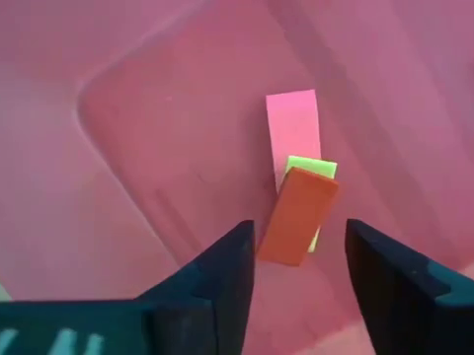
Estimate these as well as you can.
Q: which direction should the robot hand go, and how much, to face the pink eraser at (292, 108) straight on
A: 0.3 cm to the left; 3.5 cm up
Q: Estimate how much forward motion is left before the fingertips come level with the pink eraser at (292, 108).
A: About 4.5 cm
